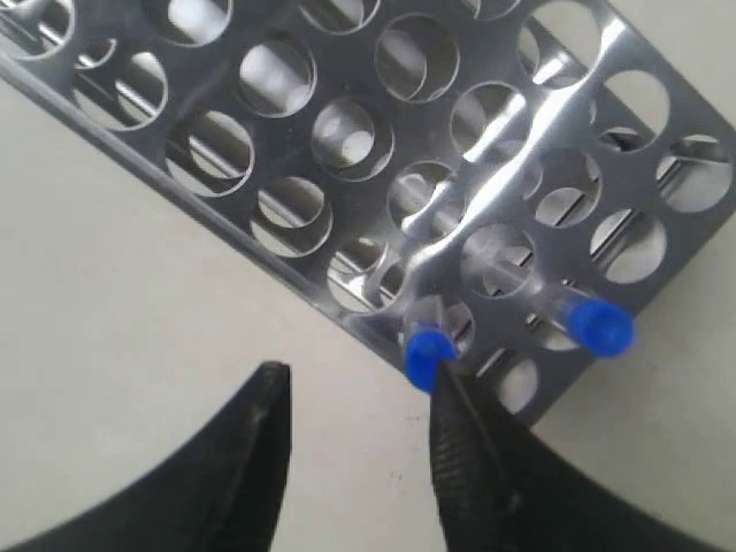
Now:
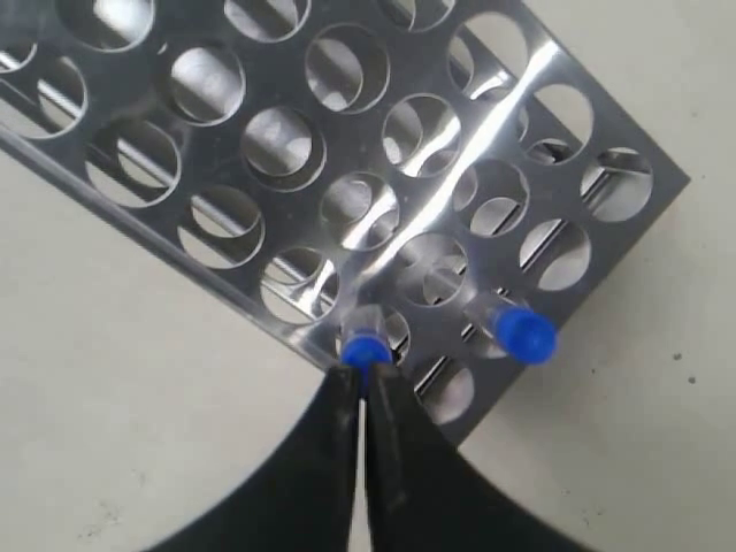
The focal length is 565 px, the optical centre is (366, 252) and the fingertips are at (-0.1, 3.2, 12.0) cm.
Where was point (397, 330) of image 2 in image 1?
[456, 320]
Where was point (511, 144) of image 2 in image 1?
[582, 132]
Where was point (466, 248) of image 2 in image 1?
[534, 239]
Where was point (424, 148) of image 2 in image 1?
[489, 138]
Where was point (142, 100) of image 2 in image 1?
[214, 94]
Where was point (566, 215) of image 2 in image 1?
[638, 205]
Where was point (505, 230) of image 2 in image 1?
[573, 221]
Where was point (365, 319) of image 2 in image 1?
[426, 310]
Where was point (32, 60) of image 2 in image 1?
[110, 58]
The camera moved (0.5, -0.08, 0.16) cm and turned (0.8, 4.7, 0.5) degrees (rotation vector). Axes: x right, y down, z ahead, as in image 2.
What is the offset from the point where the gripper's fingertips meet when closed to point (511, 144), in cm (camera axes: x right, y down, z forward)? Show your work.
In image 1: (582, 132)
Lens distortion: small
With the camera's turn undone = (582, 132) rotated by (-0.8, -4.7, -0.5) degrees = (529, 142)
Shift in x = 529 - 511 = 18 px
Pixels from centre = 529 - 366 = 163 px
Depth = (focal length * move right - pixels from centre * move ahead) / shift = (565 * 0.5 - 163 * 0.16) / 18 = (282.5 - 26.08) / 18 = 256.42 / 18 = 14.2 cm
Right of the camera = (x - centre x) * depth / focal length = (511 - 366) * 14.2 / 565 = 3.6 cm
Down from the camera = (y - centre y) * depth / focal length = (144 - 252) * 14.2 / 565 = -2.7 cm
From the fingertips = (right, down, depth) - fingertips = (3.6, -2.7, 14.2) - (-0.1, 3.2, 12.0) = (3.7, -5.9, 2.2) cm
Between the fingers? no
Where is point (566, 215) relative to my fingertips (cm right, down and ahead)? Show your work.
In image 1: (638, 205)
Lens distortion: small
With the camera's turn undone = (638, 205) rotated by (-0.8, -4.7, -0.5) degrees = (582, 212)
Shift in x = 582 - 566 = 16 px
Pixels from centre = 582 - 366 = 216 px
Depth = (focal length * move right - pixels from centre * move ahead) / shift = (565 * 0.5 - 216 * 0.16) / 16 = (282.5 - 34.56) / 16 = 247.94 / 16 = 15.5 cm
Right of the camera = (x - centre x) * depth / focal length = (566 - 366) * 15.5 / 565 = 5.5 cm
Down from the camera = (y - centre y) * depth / focal length = (215 - 252) * 15.5 / 565 = -1.0 cm
From the fingertips = (right, down, depth) - fingertips = (5.5, -1.0, 15.5) - (-0.1, 3.2, 12.0) = (5.6, -4.2, 3.5) cm
Between the fingers? no
